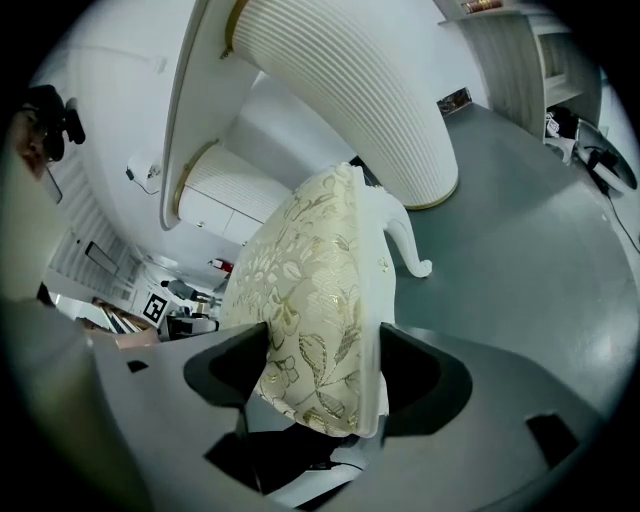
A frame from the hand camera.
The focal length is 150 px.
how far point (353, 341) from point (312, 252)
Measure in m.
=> 0.057 meters or so.
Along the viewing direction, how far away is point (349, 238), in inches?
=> That's 3.7 inches.
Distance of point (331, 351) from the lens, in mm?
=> Somewhere near 71 millimeters.
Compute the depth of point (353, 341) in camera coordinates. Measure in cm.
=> 7.0 centimeters from the camera.
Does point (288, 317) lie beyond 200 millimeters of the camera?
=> No
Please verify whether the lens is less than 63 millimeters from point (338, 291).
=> No
